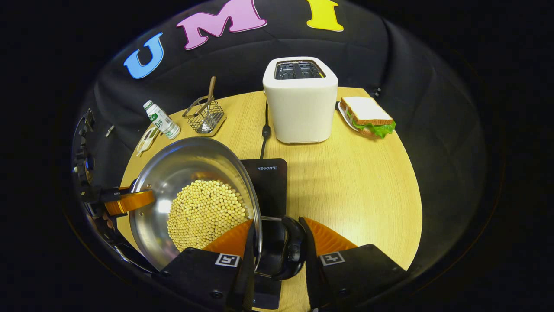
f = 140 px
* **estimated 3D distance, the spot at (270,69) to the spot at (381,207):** 38.7 cm
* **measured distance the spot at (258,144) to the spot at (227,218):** 22.0 cm
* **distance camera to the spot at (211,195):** 19.8 cm
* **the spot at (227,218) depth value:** 17.3 cm
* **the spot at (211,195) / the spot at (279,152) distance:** 18.4 cm
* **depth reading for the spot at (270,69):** 22.9 cm
